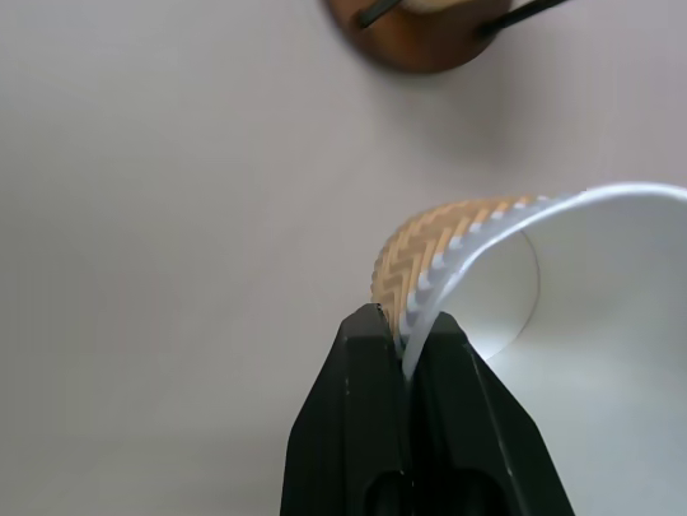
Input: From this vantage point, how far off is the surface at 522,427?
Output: 2.5 inches
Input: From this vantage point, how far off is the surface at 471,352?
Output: 2.8 inches
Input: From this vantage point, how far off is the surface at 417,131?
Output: 10.6 inches
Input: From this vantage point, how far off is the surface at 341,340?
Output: 2.9 inches
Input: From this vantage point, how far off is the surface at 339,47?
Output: 9.5 inches
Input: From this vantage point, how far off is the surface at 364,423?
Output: 2.5 inches
